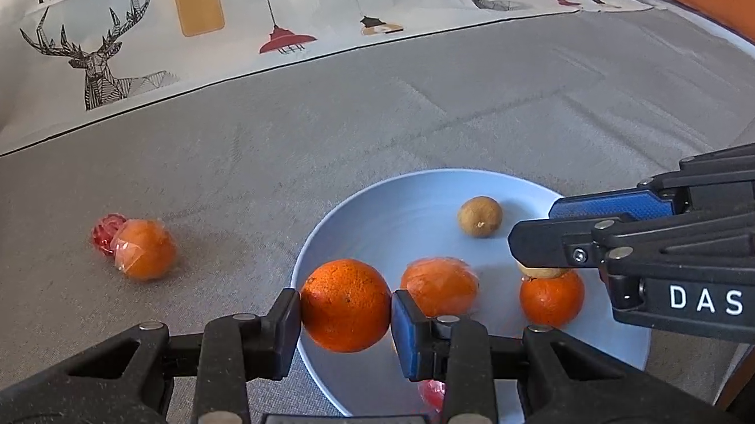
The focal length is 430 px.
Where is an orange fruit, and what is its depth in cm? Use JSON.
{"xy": [345, 299], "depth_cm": 14.0}
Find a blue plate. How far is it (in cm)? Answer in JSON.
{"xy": [399, 221], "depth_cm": 27.5}
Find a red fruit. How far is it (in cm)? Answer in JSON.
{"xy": [107, 226], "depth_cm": 25.1}
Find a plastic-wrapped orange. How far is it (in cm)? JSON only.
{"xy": [142, 244], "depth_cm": 23.3}
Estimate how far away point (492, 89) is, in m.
0.44
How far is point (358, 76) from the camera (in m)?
0.46
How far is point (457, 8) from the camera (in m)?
0.64
